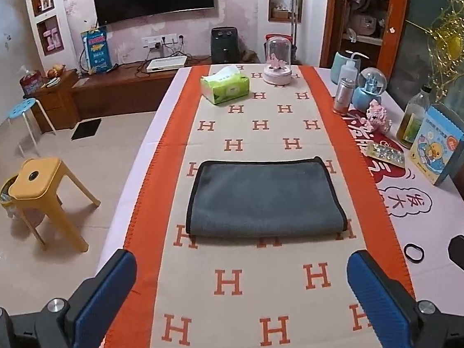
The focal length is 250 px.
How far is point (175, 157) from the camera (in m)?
0.600
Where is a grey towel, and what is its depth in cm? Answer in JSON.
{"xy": [265, 198], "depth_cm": 49.2}
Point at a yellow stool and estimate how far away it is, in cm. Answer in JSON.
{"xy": [43, 198], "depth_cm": 92.6}
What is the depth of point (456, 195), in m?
0.507
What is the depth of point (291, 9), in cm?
172.4
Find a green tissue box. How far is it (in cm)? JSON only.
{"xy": [225, 89], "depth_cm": 75.1}
